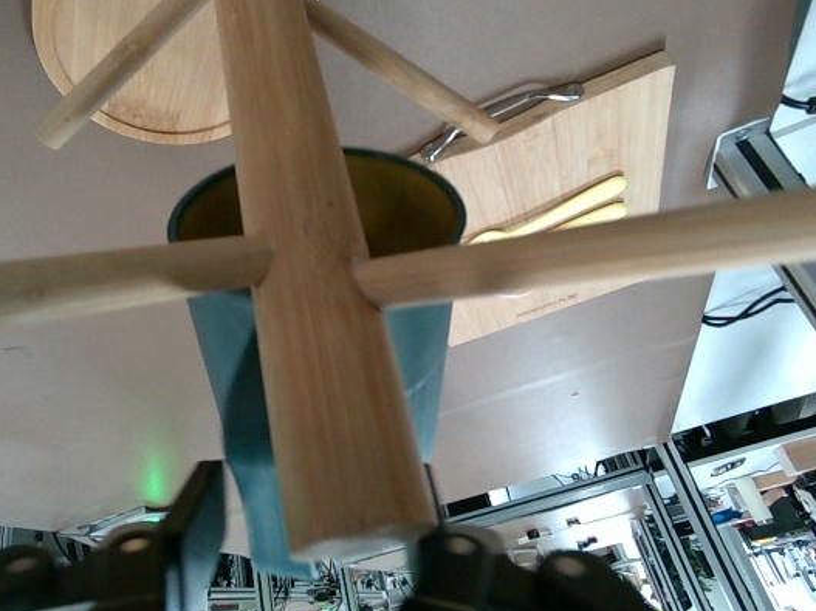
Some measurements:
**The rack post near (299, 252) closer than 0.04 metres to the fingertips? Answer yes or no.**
no

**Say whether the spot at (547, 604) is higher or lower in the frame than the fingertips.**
lower

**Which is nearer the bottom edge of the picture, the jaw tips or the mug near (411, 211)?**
the jaw tips

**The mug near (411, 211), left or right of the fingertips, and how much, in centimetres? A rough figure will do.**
right by 3

